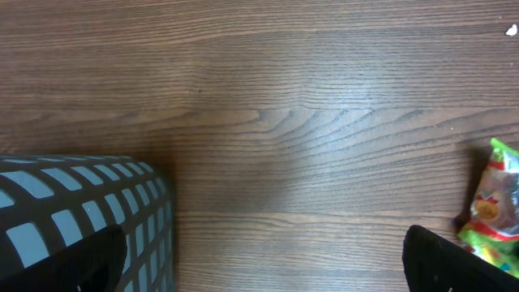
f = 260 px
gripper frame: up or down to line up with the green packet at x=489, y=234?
down
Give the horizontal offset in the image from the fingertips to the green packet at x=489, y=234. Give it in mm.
249 mm to the right
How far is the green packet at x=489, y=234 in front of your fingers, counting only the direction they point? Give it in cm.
~14.3 cm
